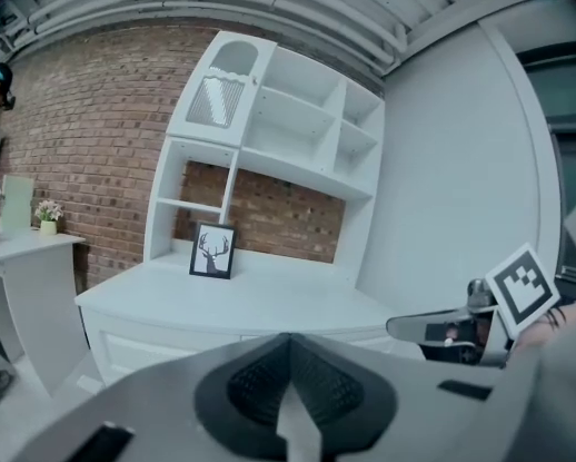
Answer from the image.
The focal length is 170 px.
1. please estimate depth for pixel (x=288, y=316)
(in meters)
0.405 m
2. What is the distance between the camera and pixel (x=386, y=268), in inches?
39.8 in
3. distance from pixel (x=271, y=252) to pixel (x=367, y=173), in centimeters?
73.2 cm
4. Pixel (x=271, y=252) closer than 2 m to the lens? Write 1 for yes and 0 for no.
1
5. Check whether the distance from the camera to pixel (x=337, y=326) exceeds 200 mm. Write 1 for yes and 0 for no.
1
